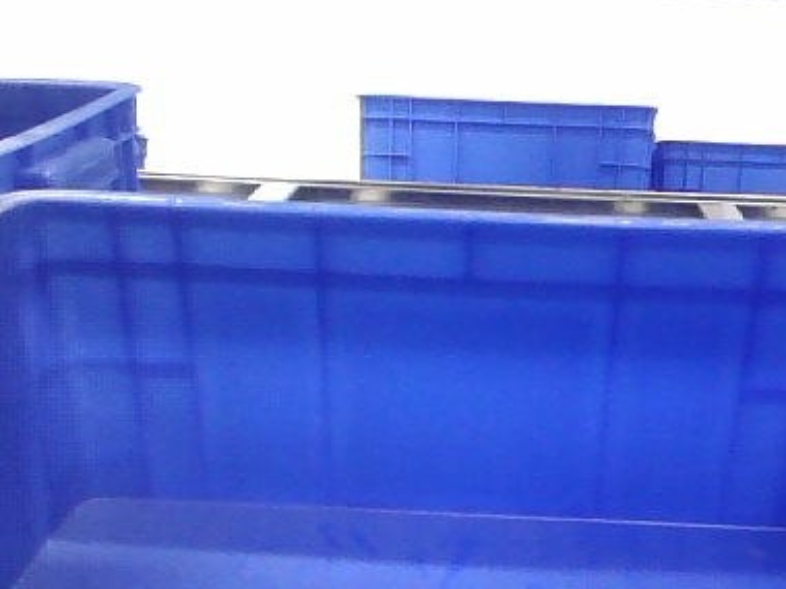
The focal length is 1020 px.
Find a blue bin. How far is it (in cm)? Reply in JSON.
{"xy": [443, 141], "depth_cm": 149.6}
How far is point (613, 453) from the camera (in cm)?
51.2
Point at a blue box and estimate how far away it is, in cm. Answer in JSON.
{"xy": [737, 168], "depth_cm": 180.5}
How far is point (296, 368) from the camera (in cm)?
49.4
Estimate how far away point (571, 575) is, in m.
0.488
